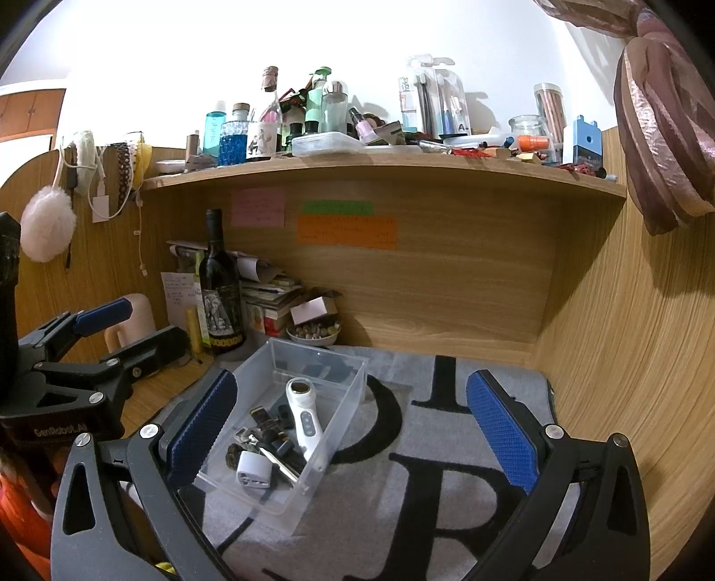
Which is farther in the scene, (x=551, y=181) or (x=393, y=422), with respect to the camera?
(x=393, y=422)

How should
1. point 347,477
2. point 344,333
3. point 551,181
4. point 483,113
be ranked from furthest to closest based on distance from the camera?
1. point 344,333
2. point 483,113
3. point 347,477
4. point 551,181

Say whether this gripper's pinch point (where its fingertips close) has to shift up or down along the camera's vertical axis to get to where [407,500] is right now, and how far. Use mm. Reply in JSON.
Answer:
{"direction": "down", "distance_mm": 189}

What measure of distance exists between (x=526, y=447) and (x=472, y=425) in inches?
13.38

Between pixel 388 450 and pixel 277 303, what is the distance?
1.064ft

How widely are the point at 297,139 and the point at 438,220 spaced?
303mm

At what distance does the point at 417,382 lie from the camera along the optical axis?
44.8cm

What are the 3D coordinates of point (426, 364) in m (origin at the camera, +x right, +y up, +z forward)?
(0.144, -0.129, 0.491)

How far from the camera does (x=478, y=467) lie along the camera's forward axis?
26.9 cm

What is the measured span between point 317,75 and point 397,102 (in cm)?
16.1

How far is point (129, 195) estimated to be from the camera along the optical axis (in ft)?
1.190

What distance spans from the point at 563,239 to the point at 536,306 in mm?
146

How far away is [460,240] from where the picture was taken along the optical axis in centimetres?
47.2

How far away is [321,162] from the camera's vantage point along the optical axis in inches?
11.35

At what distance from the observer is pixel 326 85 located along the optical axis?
0.348 meters

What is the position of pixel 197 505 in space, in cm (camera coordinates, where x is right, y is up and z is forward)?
(-16.8, -23.2, 20.2)

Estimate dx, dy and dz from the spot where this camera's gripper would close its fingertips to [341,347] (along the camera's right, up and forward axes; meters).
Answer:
(-0.017, -0.063, 0.393)

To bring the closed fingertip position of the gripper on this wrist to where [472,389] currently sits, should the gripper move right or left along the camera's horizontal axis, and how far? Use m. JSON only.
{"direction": "right", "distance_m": 0.051}

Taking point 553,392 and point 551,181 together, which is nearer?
point 551,181

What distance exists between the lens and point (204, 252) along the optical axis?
18.62 inches

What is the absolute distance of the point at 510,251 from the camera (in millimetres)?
446

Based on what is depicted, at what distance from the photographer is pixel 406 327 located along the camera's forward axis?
0.556 m

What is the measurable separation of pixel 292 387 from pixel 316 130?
1.286 feet

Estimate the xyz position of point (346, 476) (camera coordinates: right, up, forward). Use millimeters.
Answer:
(-4, -211, 272)

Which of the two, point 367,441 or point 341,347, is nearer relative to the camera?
point 367,441

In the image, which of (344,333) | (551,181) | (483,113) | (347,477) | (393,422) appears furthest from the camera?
(344,333)

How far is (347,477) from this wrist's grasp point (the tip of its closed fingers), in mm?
226
